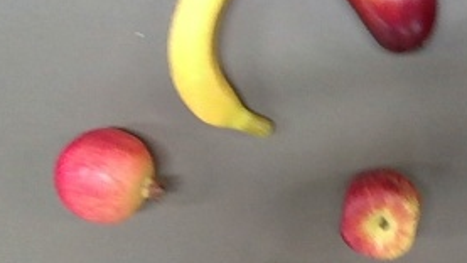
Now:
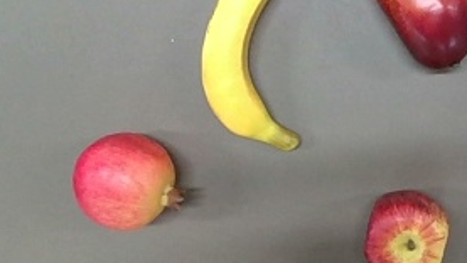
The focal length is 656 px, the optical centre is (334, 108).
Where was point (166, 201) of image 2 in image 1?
[146, 193]
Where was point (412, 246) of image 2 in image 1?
[385, 226]
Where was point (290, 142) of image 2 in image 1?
[264, 128]
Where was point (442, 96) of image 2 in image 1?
[409, 76]
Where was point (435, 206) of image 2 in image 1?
[406, 184]
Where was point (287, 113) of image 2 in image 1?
[259, 99]
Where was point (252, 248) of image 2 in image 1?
[233, 229]
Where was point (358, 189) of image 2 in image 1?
[332, 169]
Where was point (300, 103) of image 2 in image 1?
[271, 89]
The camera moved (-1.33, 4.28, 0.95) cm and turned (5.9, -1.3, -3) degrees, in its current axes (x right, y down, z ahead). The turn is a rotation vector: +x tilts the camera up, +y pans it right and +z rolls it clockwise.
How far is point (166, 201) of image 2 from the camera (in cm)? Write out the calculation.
Match in image 1: (146, 193)
Lens distortion: small
With the camera's turn undone = (146, 193) rotated by (-5.9, 1.3, 3) degrees = (153, 252)
Shift in y = 252 - 201 = 51 px
Pixels from centre = 252 - 108 = 144 px
Depth = (focal length × move down - pixels from centre × move ahead) / shift = (656 × 4.28 - 144 × 0.95) / 51 = (2807.68 - 136.8) / 51 = 2670.88 / 51 = 52.4 cm
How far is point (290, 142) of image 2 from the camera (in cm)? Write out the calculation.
Match in image 1: (264, 128)
Lens distortion: small
With the camera's turn undone = (264, 128) rotated by (-5.9, 1.3, 3) degrees = (276, 193)
Shift in y = 193 - 142 = 51 px
Pixels from centre = 193 - 108 = 85 px
Depth = (focal length × move down - pixels from centre × move ahead) / shift = (656 × 4.28 - 85 × 0.95) / 51 = (2807.68 - 80.75) / 51 = 2726.93 / 51 = 53.5 cm
